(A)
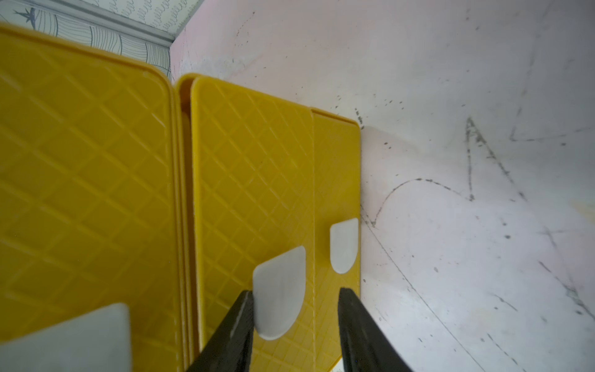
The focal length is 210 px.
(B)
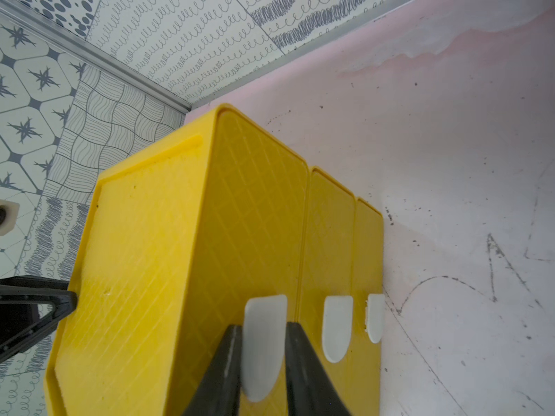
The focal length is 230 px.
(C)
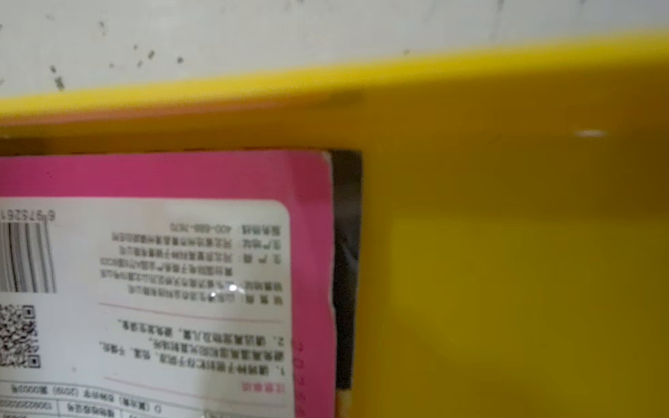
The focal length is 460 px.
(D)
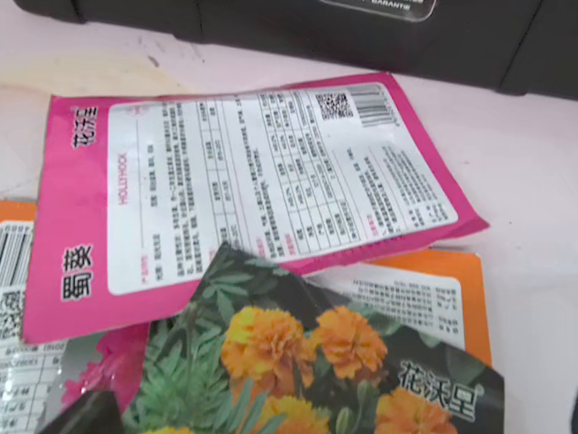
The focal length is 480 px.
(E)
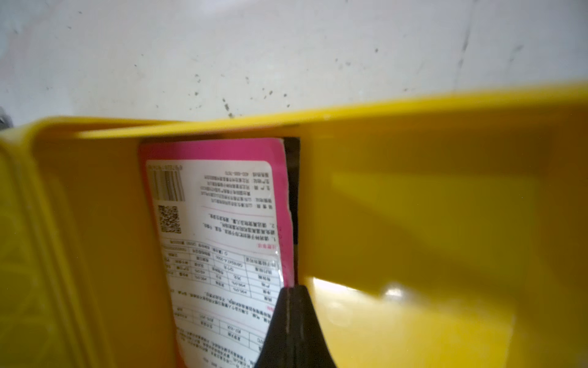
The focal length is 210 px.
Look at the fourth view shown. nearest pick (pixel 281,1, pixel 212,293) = pixel 212,293
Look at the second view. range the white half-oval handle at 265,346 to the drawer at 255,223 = 5cm
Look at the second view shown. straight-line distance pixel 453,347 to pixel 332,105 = 29cm
